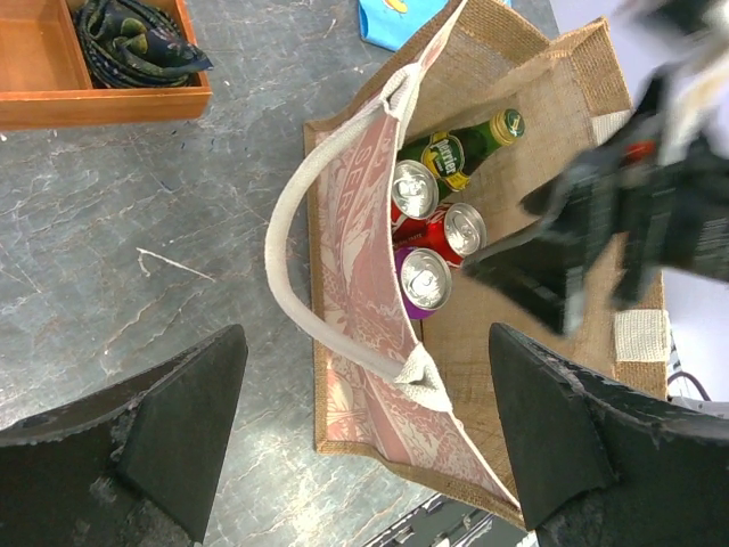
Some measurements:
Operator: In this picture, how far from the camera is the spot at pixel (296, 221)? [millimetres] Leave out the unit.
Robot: 451
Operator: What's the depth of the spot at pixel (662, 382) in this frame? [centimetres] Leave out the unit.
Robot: 30.8
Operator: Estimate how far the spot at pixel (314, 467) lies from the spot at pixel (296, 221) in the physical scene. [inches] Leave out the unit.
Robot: 9.4
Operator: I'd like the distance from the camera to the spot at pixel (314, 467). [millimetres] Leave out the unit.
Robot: 420
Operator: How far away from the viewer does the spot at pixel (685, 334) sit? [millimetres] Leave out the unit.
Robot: 807
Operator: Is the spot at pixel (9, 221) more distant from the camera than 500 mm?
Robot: No
